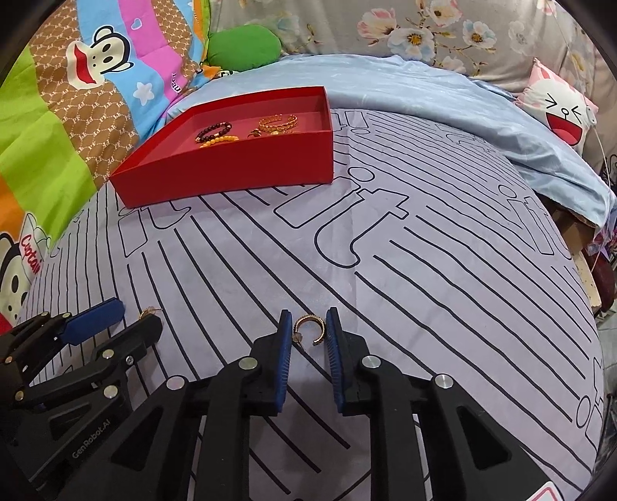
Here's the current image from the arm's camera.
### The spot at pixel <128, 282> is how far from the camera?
15.4 cm.

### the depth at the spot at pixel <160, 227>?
18.9 cm.

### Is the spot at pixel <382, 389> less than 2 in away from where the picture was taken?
No.

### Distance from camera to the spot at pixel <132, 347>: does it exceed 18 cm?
No.

